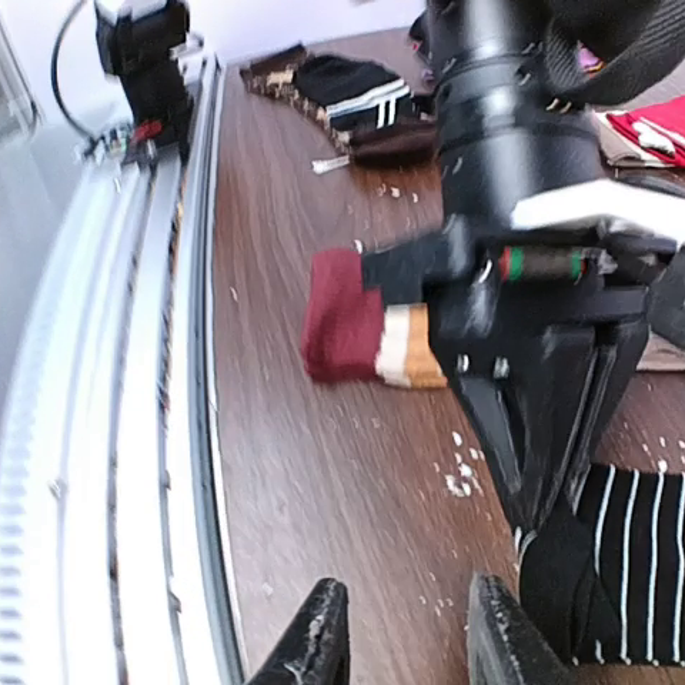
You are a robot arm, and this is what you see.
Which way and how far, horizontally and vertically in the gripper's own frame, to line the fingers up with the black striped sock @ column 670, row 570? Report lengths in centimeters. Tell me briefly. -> It's 9.9 cm right and 5.2 cm down.
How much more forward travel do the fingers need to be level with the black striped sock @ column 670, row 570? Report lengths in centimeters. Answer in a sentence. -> Projected onto the approach axis, the distance from the fingertips to the black striped sock @ column 670, row 570 comes to 4.0 cm.
